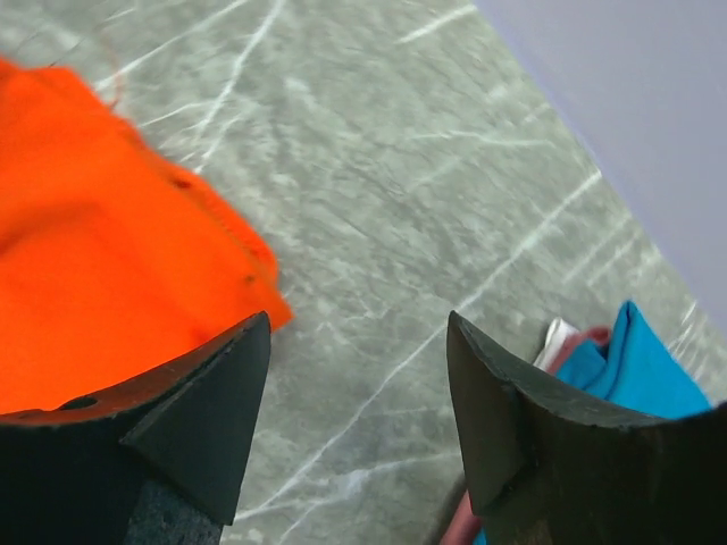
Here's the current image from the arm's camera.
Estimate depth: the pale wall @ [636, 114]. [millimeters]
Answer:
280 millimeters or so.
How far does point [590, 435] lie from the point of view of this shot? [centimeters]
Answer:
5.0 centimeters from the camera.
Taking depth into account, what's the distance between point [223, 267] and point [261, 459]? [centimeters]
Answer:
That's roughly 10.5 centimeters.
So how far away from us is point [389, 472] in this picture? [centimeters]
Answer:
25.0 centimeters or so.
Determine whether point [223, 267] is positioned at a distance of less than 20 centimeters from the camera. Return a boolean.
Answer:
True
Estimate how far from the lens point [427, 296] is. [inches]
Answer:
Close to 10.3 inches.
